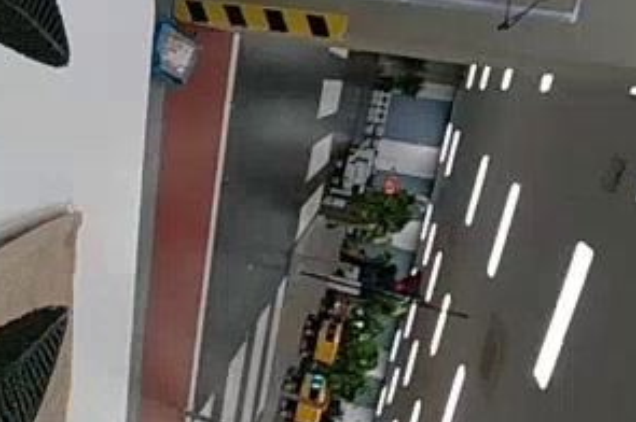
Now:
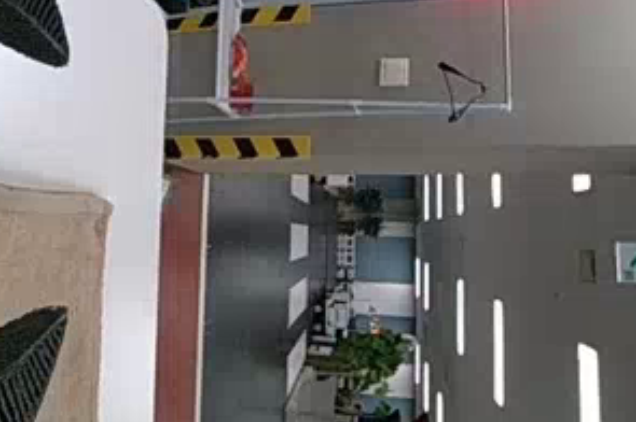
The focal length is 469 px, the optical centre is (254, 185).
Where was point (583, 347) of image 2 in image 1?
[582, 245]
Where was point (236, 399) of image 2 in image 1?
[246, 243]
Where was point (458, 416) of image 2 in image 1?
[451, 275]
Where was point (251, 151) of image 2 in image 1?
[281, 26]
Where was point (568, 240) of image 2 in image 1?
[605, 142]
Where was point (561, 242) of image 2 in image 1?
[598, 143]
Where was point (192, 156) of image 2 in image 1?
[219, 23]
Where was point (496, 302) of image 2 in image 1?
[514, 186]
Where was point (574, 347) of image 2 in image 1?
[574, 243]
